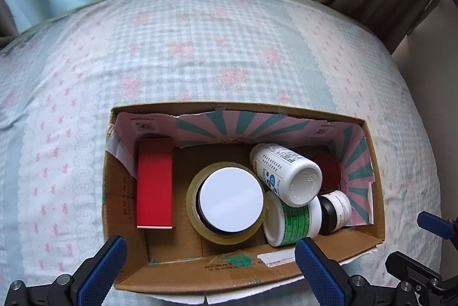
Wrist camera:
Which side of the red-lidded jar @ column 329, row 170, right or left in the camera view, faces away from the tape roll?
Right.
Which is horizontally closer to the right edge of the image, the black jar @ column 337, row 209 or the tape roll?
The black jar.
Which side should I shove the red-lidded jar @ column 329, row 170 from, left or right, so it slides out of the frame across the closer side edge?
Left.
Pushing it away from the image centre, which direction does the black jar @ column 337, row 209 go: right or left?
Right.
